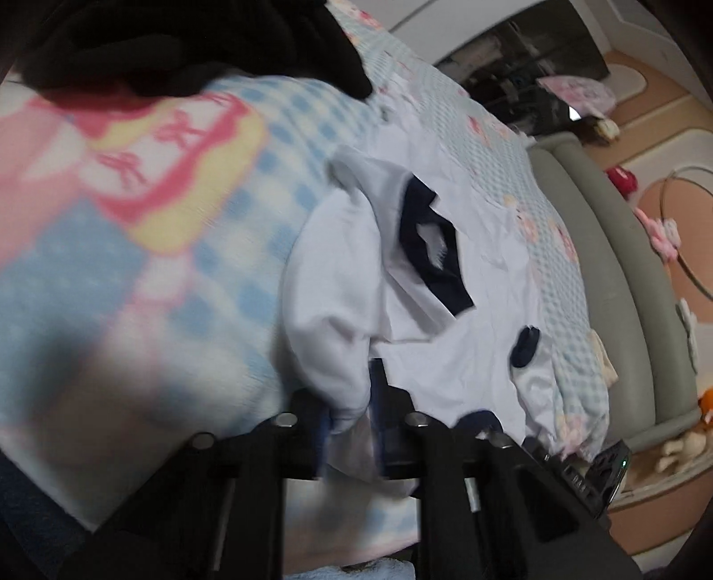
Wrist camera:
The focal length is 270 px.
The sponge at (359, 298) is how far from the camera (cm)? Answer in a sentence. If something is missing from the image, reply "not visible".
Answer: not visible
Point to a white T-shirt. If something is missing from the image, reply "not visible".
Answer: (445, 339)
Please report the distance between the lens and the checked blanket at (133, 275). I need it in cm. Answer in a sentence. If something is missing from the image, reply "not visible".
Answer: From the viewpoint of this photo, the checked blanket at (133, 275) is 6.0cm away.
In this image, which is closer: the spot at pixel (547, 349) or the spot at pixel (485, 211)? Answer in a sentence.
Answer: Between the spot at pixel (547, 349) and the spot at pixel (485, 211), the one closer to the camera is the spot at pixel (547, 349).
